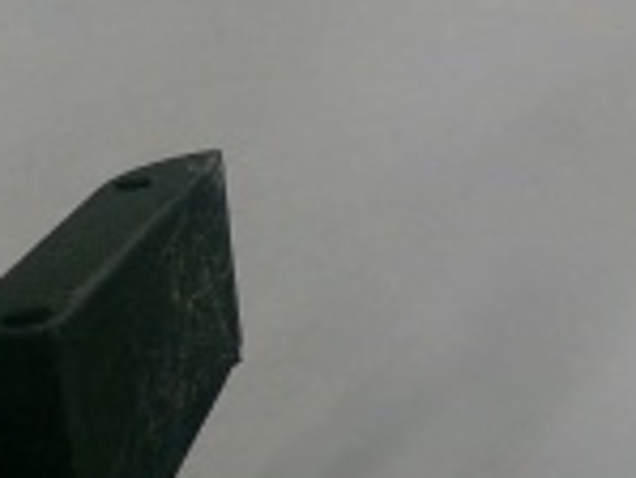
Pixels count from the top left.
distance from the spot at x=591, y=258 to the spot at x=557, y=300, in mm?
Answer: 11 millimeters
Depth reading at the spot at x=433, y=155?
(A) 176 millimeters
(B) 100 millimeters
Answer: A
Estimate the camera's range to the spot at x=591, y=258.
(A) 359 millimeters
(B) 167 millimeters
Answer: B
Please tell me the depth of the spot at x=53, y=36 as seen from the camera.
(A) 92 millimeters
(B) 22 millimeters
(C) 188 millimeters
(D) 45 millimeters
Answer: C
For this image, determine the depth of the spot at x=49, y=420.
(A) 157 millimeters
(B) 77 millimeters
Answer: B
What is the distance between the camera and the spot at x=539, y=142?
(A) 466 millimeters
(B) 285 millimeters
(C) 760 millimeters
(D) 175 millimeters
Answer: D
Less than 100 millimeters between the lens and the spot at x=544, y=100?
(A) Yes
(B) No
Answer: B
